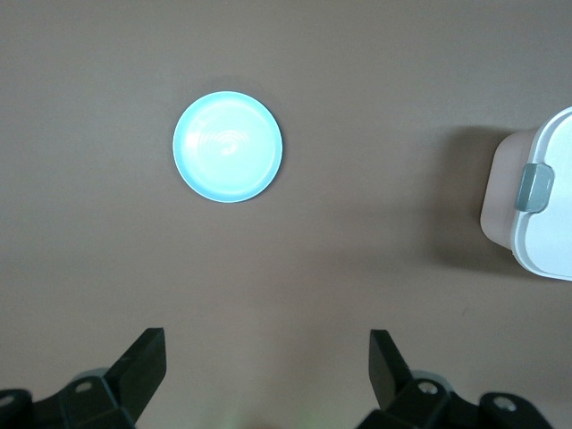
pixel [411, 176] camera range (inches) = 24
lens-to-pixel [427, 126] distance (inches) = 24
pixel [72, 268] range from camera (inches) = 25
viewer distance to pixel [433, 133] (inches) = 24
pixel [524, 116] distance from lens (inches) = 24
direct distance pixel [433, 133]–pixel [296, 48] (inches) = 11
